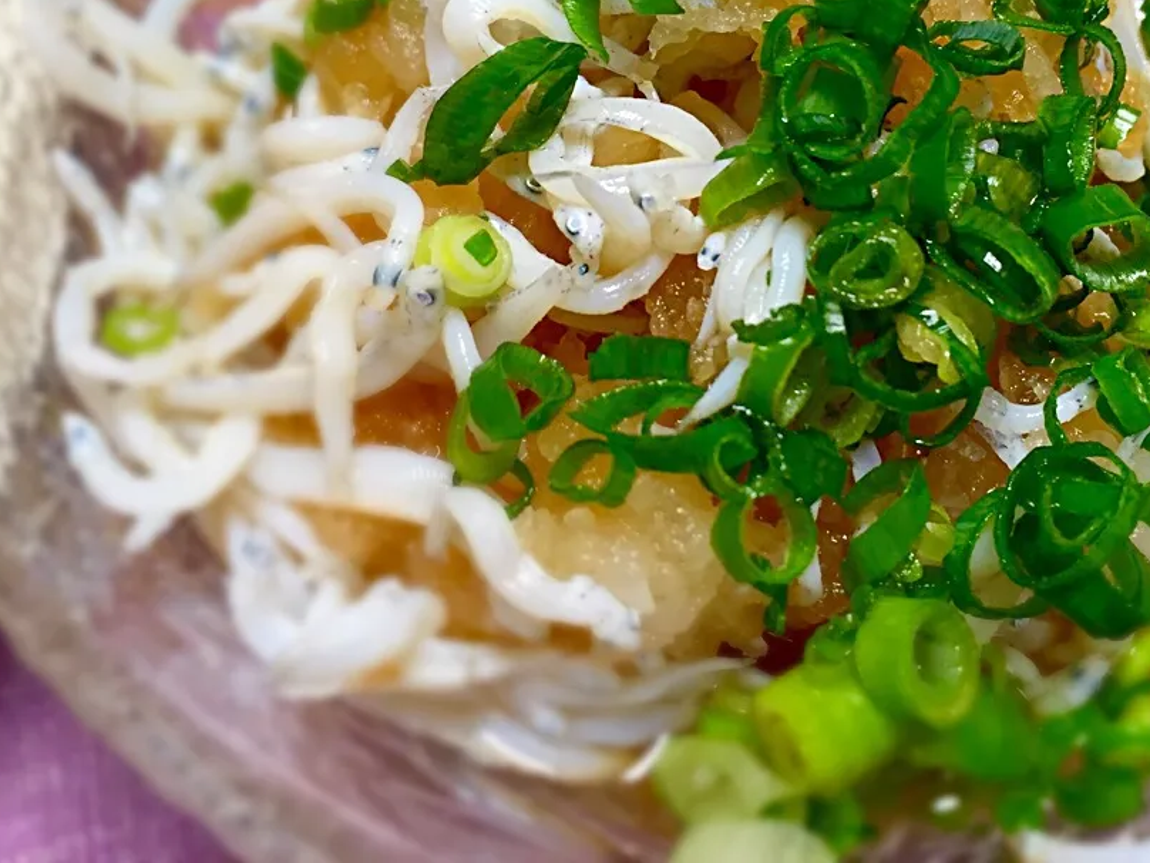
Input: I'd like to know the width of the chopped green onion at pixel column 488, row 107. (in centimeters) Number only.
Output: 0.6
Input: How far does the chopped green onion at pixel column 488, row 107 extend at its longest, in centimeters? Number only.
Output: 1.3
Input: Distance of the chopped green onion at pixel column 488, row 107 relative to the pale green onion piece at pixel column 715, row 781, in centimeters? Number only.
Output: 4.4
